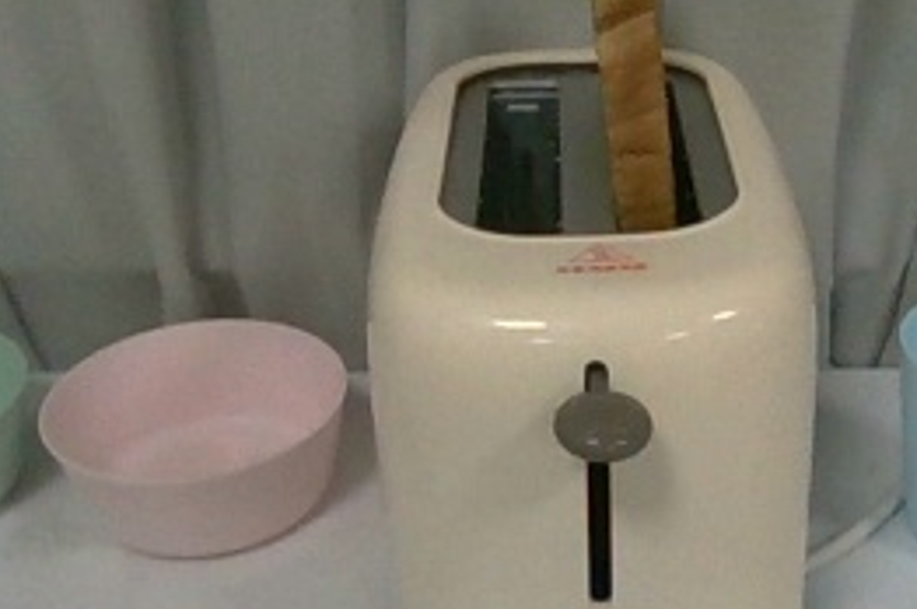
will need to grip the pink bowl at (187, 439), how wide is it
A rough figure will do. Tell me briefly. Approximately 0.11 m.
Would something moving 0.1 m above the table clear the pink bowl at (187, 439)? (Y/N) Y
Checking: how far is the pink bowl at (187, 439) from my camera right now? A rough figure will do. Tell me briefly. About 0.58 m.
